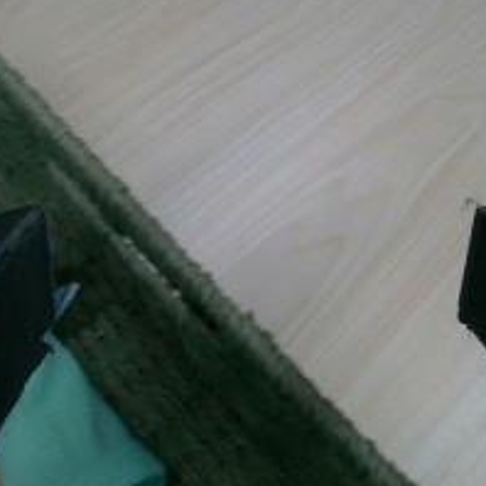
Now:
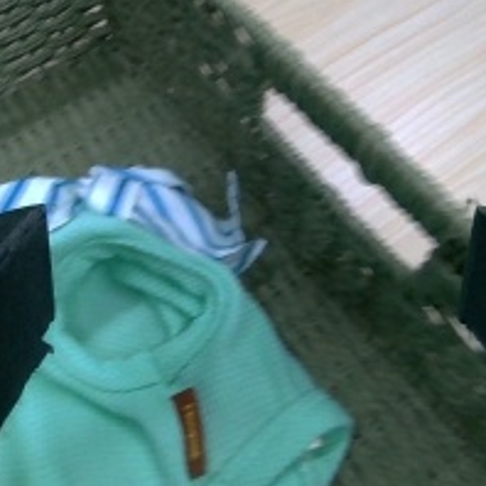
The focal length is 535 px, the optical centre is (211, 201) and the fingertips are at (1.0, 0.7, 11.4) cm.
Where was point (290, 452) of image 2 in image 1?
out of view
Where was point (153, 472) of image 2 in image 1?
out of view
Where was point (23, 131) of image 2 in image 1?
out of view
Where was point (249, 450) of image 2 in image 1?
out of view
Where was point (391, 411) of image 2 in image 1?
[212, 450]
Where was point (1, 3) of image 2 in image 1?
out of view
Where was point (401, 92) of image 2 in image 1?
[239, 112]
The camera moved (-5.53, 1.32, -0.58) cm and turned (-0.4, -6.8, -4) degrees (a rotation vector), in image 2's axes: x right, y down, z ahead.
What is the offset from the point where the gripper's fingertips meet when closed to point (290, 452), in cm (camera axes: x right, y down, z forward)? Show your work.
In image 1: out of view, so can't triangulate
Depth by eye ≈ 19.3 cm
Right of the camera = (x − centre x) × depth / focal length = (290 − 211) × 19.3 / 535 = 2.8 cm
Down from the camera = (y − centre y) × depth / focal length = (452 − 201) × 19.3 / 535 = 9.1 cm
From the fingertips = (right, down, depth) − fingertips = (2.8, 9.1, 19.3) − (1.0, 0.7, 11.4) = (1.8, 8.4, 7.9) cm
Between the fingers? no
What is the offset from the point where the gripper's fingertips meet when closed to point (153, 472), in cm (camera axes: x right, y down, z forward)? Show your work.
In image 1: out of view, so can't triangulate
Depth by eye ≈ 19.4 cm
Right of the camera = (x − centre x) × depth / focal length = (153 − 211) × 19.4 / 535 = -2.1 cm
Down from the camera = (y − centre y) × depth / focal length = (472 − 201) × 19.4 / 535 = 9.8 cm
From the fingertips = (right, down, depth) − fingertips = (-2.1, 9.8, 19.4) − (1.0, 0.7, 11.4) = (-3.1, 9.1, 8.0) cm
Between the fingers? no
